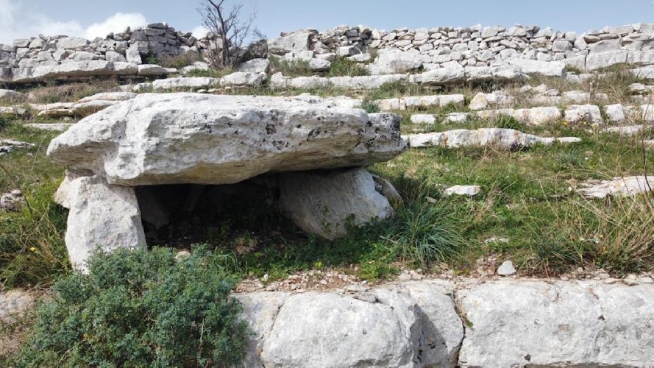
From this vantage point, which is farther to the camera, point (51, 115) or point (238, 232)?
point (51, 115)

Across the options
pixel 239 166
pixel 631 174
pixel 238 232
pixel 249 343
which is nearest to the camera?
pixel 249 343

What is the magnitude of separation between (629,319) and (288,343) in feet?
8.63

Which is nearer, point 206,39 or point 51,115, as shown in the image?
point 51,115

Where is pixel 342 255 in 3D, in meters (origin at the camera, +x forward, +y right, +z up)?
(4.30, 0.15, -0.70)

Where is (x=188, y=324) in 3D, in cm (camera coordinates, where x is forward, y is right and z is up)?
(299, -93, -94)

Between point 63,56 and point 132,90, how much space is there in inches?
199

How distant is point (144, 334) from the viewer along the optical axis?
2.94 metres

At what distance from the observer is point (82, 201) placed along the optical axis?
13.5ft

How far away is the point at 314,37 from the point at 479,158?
477 inches

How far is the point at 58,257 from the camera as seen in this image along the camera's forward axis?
4164 mm

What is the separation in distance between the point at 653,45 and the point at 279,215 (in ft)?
55.1

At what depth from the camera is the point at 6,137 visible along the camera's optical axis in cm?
818

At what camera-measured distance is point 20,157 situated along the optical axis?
6531 mm

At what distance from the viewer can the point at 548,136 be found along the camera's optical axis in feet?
26.7

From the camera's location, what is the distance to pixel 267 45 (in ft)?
55.5

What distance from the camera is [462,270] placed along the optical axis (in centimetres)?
411

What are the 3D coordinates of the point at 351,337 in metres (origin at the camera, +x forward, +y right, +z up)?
(3.11, 0.17, -1.07)

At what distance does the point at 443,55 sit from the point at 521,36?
392cm

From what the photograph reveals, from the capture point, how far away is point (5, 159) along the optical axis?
20.9ft

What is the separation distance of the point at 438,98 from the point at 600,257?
7247 mm

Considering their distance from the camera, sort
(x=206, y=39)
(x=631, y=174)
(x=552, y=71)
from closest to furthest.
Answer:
(x=631, y=174) < (x=552, y=71) < (x=206, y=39)

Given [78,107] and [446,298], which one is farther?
[78,107]
